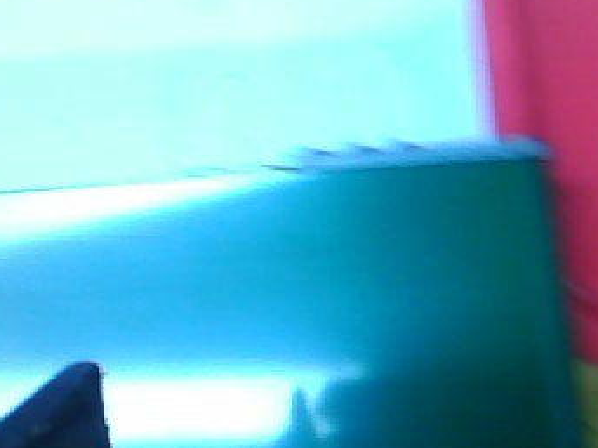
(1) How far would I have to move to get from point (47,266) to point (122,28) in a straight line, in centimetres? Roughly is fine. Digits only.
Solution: 13
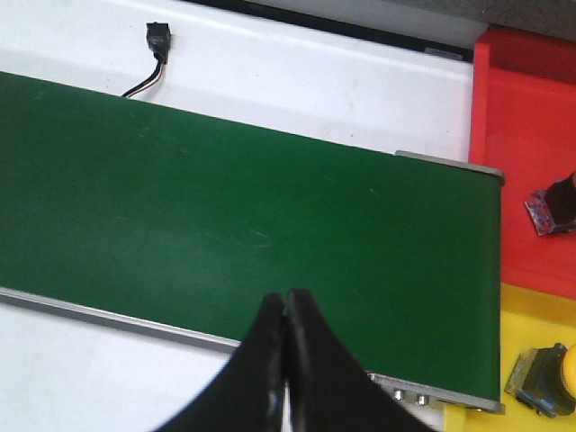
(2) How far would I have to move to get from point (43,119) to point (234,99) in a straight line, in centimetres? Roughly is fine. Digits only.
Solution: 16
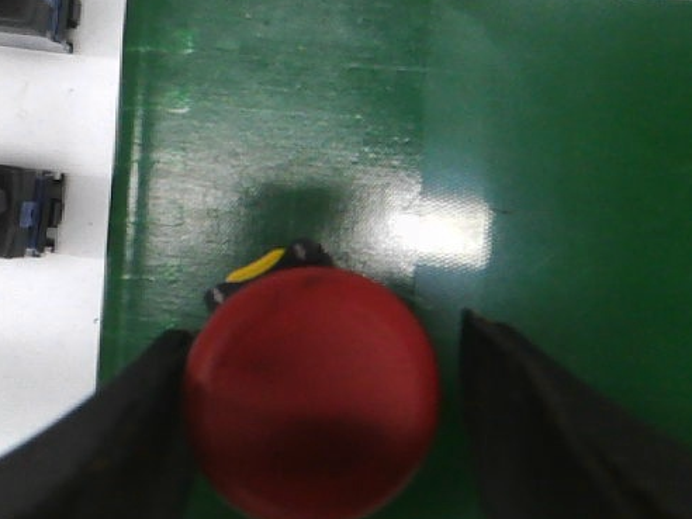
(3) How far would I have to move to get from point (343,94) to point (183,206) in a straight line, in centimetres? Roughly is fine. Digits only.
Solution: 5
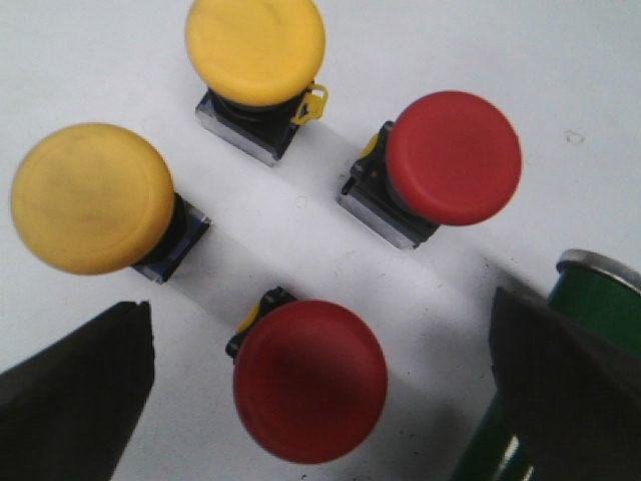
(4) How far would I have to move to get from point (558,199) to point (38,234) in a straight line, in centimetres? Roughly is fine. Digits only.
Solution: 20
